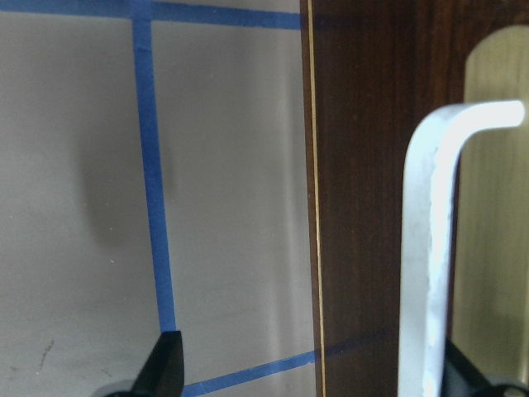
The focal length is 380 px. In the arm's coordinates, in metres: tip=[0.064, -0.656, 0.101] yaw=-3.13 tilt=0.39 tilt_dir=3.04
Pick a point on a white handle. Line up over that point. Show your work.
White handle: pixel (440, 136)
Spot straight below the gripper: (227, 264)
Error right in the image ~ 0.031 m
Error up in the image ~ 0.082 m
Image right, in the arm's axes = (cos(yaw), sin(yaw)) = (cos(-3.13), sin(-3.13)) = (-1.000, -0.012)
Image up, in the arm's axes = (-sin(yaw), cos(yaw)) = (0.012, -1.000)
Move = error right * image right + error up * image up = 0.031 * (-1.000, -0.012) + 0.082 * (0.012, -1.000) = (-0.030, -0.082) m
Target = tip + move = (0.064, -0.656) + (-0.030, -0.082) = (0.034, -0.738) m
Length of the move = sqrt((-0.030)**2 + (-0.082)**2) = 0.087 m
Lined up before moving (within 0.02 m)? 0.087 >= 0.02, so no
